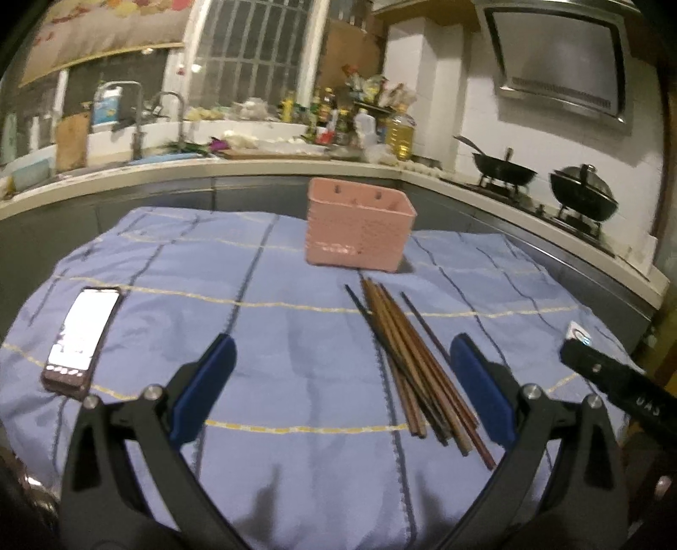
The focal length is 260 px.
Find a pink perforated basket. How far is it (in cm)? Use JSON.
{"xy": [358, 224], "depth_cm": 38.1}
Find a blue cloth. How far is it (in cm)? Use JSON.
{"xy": [306, 455], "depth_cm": 16.1}
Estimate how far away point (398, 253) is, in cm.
41.1
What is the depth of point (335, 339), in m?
0.276
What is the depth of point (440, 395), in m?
0.219
